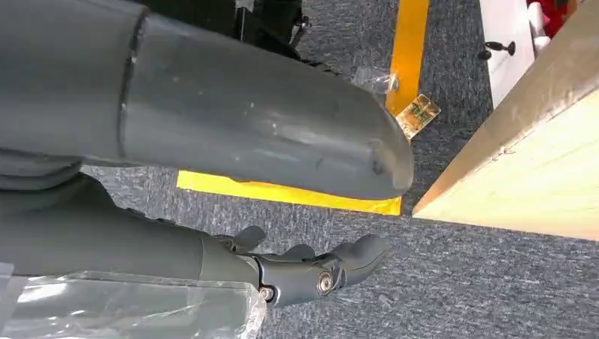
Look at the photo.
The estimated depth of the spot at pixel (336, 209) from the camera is 70 centimeters.
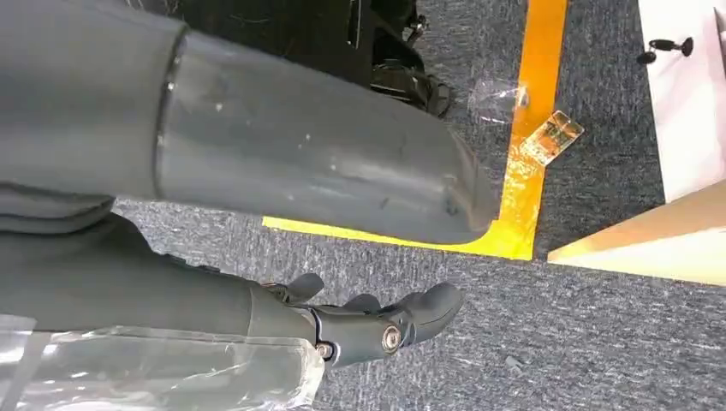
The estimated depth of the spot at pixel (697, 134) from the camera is 48 centimeters.
